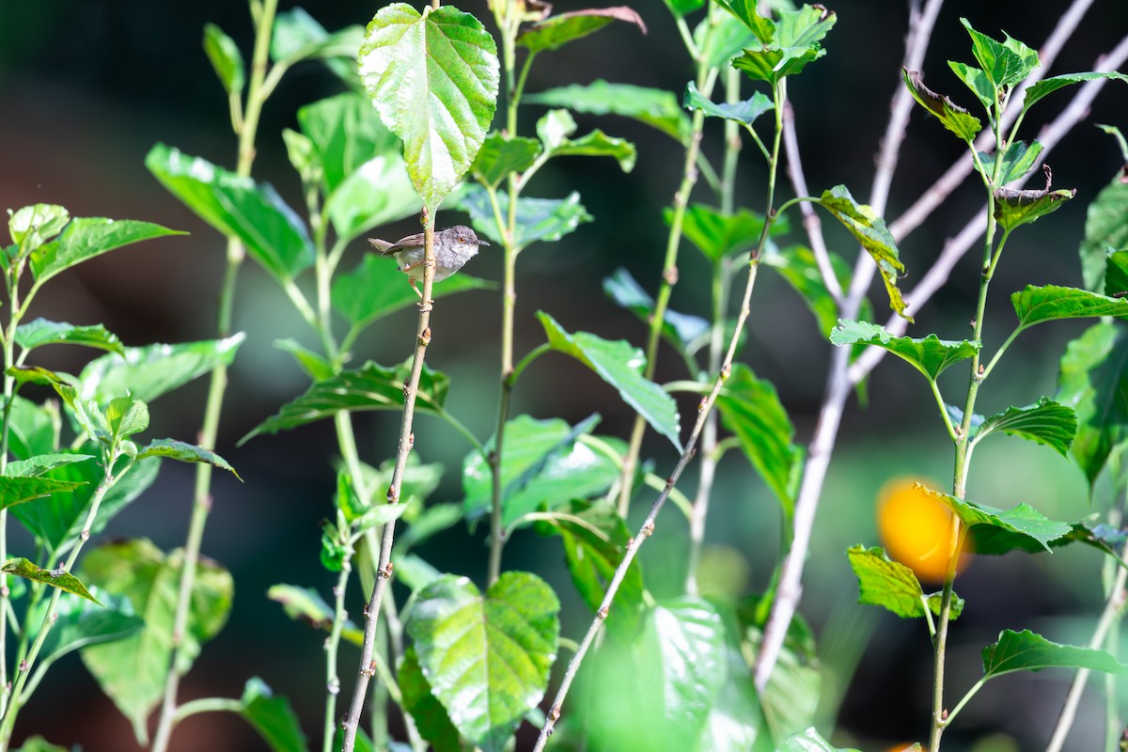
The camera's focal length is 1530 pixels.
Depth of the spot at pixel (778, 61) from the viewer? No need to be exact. About 1.1 m
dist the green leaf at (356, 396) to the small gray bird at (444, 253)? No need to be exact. About 0.3 m
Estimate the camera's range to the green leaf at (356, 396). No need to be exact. About 1.3 m
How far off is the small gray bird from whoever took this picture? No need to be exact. About 1.1 m
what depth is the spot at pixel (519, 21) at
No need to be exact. About 1.3 m
